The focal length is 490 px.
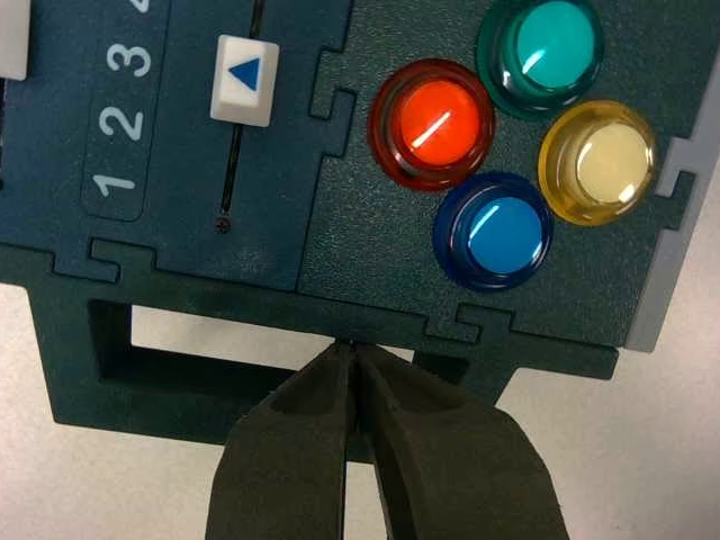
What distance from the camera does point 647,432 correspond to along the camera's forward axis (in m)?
0.27

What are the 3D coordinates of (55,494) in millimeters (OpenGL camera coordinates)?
(-144, -107, -217)

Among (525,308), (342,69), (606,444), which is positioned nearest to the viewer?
(342,69)

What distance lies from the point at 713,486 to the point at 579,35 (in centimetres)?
29.1

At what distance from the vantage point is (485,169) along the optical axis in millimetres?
122

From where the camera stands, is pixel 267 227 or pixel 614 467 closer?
pixel 267 227

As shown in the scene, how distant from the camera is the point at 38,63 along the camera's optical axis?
103 mm

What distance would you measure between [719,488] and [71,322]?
1.123 feet

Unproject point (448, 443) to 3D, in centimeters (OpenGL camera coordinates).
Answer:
(1.4, -2.7, -7.8)

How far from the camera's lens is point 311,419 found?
8.5 centimetres

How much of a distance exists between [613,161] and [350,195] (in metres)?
0.06

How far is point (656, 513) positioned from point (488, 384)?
22.1 cm

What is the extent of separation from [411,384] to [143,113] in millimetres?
85

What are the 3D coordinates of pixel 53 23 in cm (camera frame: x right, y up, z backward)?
(-6.7, 5.5, -10.2)

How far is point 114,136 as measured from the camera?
10.9 cm

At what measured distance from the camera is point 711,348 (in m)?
0.27

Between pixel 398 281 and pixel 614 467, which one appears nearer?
pixel 398 281

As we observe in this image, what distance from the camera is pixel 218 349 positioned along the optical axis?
0.22 m

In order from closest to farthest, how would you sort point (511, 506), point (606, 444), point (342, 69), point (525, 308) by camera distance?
point (511, 506)
point (342, 69)
point (525, 308)
point (606, 444)

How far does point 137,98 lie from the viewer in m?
0.11

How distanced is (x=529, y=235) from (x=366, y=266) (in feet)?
0.13

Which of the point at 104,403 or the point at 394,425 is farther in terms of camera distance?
the point at 104,403

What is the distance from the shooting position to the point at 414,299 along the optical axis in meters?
0.13
